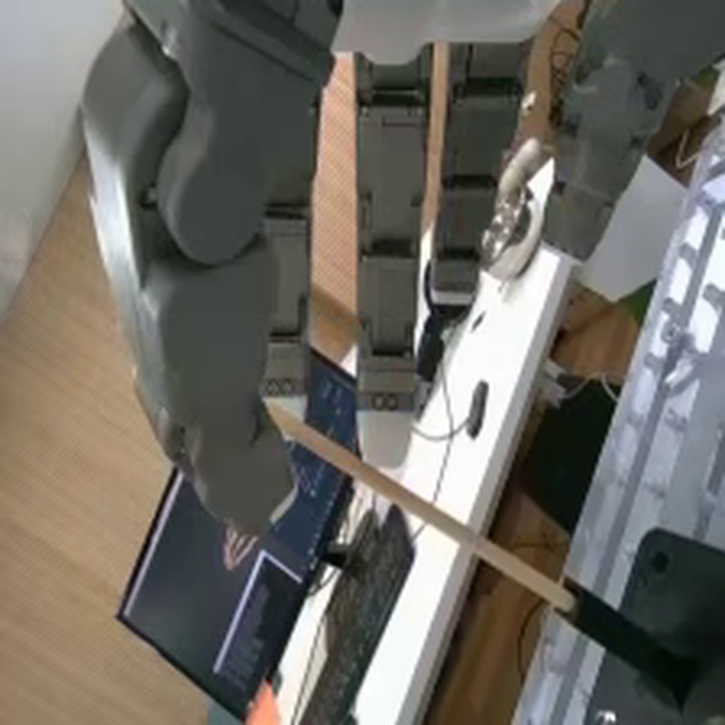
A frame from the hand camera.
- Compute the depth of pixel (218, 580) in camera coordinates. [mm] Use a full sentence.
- The range from the camera to pixel (218, 580) is 860 mm.
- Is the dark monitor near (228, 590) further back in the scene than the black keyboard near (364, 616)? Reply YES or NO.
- YES.
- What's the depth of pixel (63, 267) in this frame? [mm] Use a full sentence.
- From the lens, pixel (63, 267) is about 2481 mm away.
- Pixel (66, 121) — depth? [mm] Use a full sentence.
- Relative to the camera, pixel (66, 121) sits at a depth of 2352 mm.
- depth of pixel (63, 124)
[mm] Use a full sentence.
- From where the picture was taken, pixel (63, 124) is about 2342 mm away.
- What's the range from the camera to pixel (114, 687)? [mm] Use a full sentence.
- The estimated depth of pixel (114, 687) from the camera is 2380 mm.
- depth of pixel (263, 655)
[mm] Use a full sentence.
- The depth of pixel (263, 655) is 845 mm.
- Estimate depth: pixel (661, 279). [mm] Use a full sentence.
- The distance between the camera and pixel (661, 279) comes out to 242 mm.
